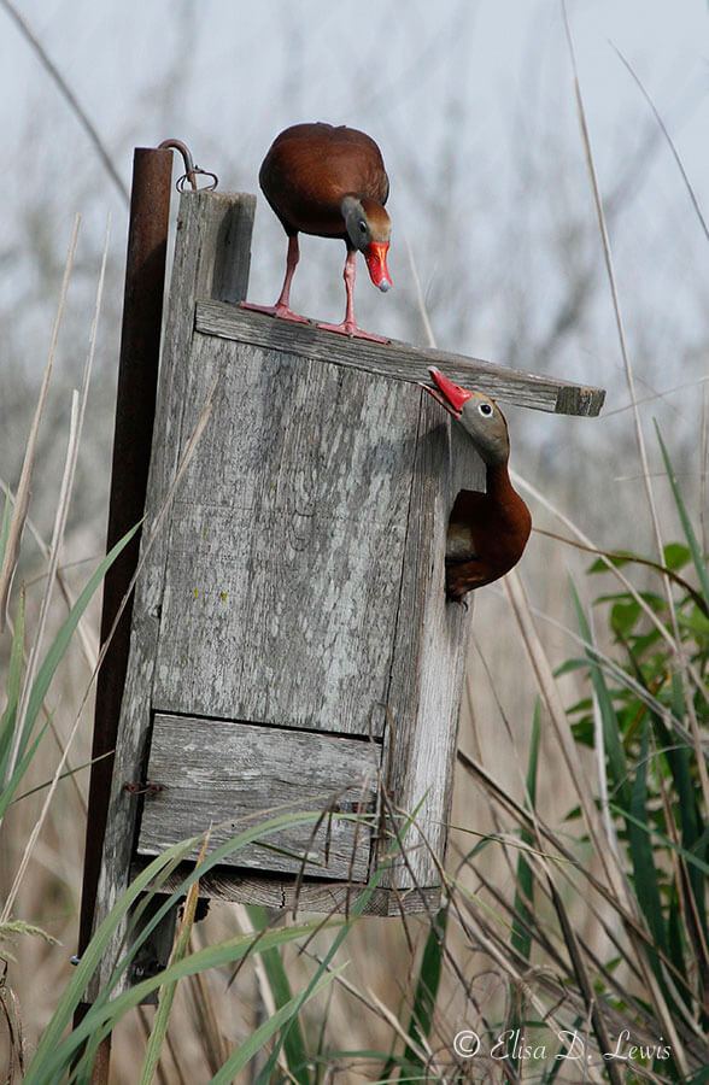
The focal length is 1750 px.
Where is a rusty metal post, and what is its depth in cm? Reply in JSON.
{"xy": [128, 480], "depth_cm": 179.5}
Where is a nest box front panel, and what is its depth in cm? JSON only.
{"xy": [286, 541], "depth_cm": 172.4}
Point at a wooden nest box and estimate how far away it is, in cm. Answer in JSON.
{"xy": [296, 591], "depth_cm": 172.6}
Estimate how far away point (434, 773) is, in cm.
180.0
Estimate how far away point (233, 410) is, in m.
1.73
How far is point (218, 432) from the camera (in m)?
1.73
